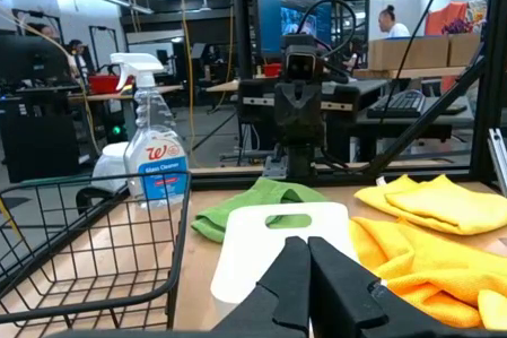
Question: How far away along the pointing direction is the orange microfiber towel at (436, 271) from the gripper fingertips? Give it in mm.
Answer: 232 millimetres

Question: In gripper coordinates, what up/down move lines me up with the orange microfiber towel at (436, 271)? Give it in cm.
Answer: Down by 14.6 centimetres

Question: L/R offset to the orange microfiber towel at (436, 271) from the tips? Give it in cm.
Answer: Right by 15.8 centimetres

